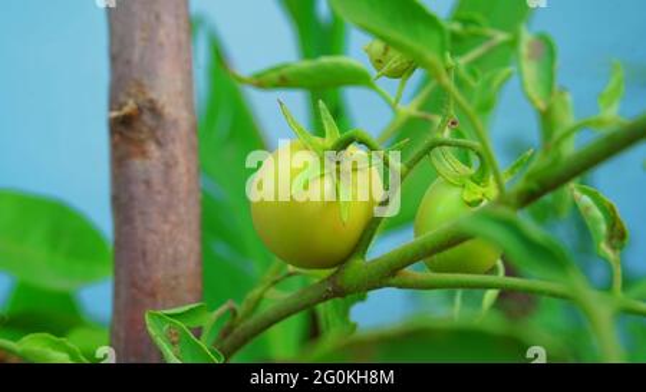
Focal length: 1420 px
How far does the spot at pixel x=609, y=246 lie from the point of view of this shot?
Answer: Around 55.5 cm.
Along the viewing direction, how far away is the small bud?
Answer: Around 55.6 cm.
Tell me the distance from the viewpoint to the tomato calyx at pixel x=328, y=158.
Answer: Around 52.8 cm.
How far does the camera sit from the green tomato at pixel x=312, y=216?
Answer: Around 53.9 cm.
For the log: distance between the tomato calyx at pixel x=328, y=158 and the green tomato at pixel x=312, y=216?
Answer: Around 2.5 cm.
